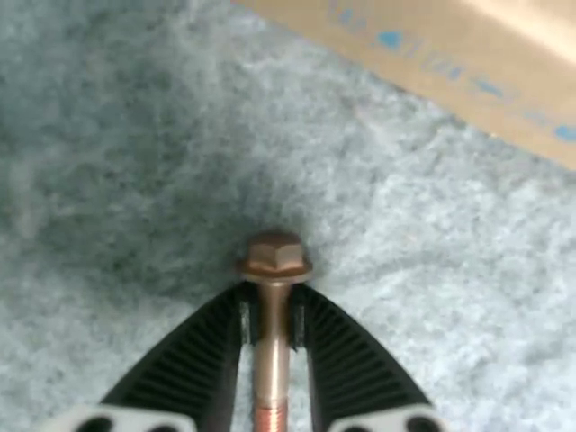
I need to know which is nearer the camera, the spot at pixel 230,161 or the cardboard box at 450,71.
[1] the spot at pixel 230,161 [2] the cardboard box at 450,71
Answer:
2
Say the depth of the bolt at 274,256.
[1] 1 cm [2] 10 cm [3] 3 cm [4] 5 cm
Answer:
2
Is the spot at pixel 276,62 less than 6.2 cm from the camera?
[1] Yes [2] No
Answer:
2
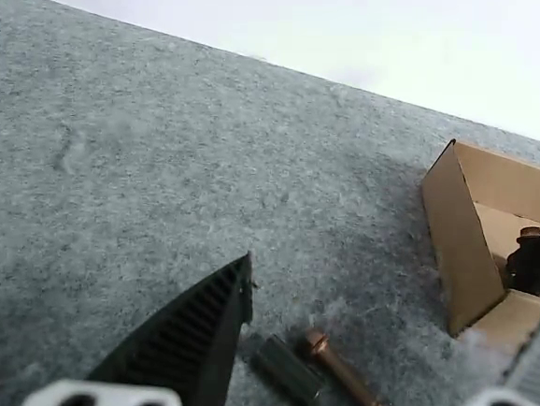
I need to know which is nearer the camera, the empty black sleeve at 287,369 or the spot at pixel 169,337.
[1] the spot at pixel 169,337 [2] the empty black sleeve at 287,369
Answer:
1
Say the depth of the spot at pixel 528,62.
[1] 12 cm [2] 44 cm [3] 18 cm [4] 28 cm
Answer:
2
Is the spot at pixel 236,186 less than 12 cm from the camera?
[1] No [2] Yes
Answer:
1
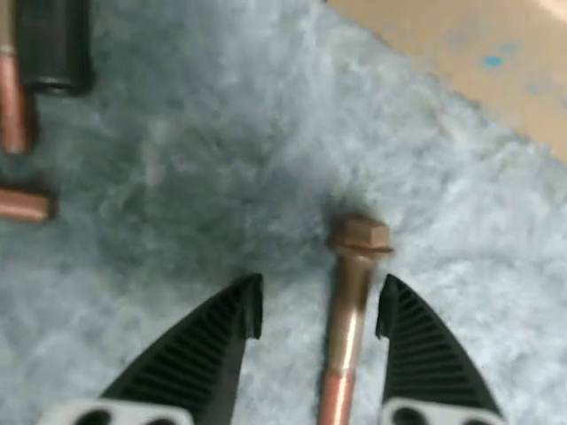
I need to know which is nearer the camera, the spot at pixel 81,329 or the spot at pixel 500,36.
[1] the spot at pixel 500,36 [2] the spot at pixel 81,329
Answer:
1
Say the depth of the bolt at 353,266.
[1] 12 cm [2] 8 cm
Answer:
1
Is the spot at pixel 80,39 less than 6 cm from the camera?
[1] Yes [2] No
Answer:
2
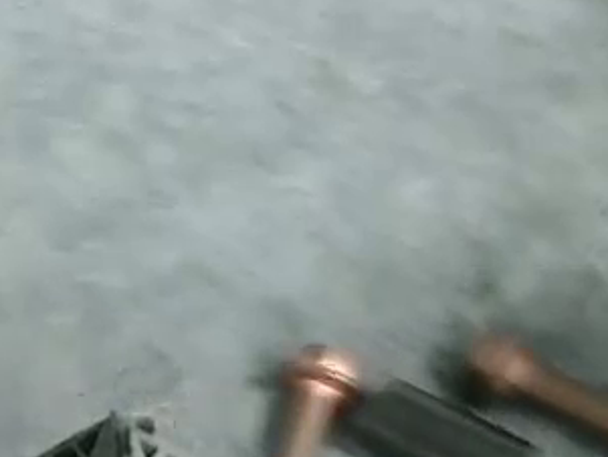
I need to know which is nearer the camera, the sleeve at 437,433 or the spot at pixel 437,191.
[1] the sleeve at 437,433 [2] the spot at pixel 437,191
Answer:
1
Say the depth of the spot at pixel 7,85.
[1] 31 cm [2] 60 cm [3] 8 cm [4] 15 cm
Answer:
1
Is the spot at pixel 548,300 less than 30 cm from the camera?
[1] Yes [2] No
Answer:
1
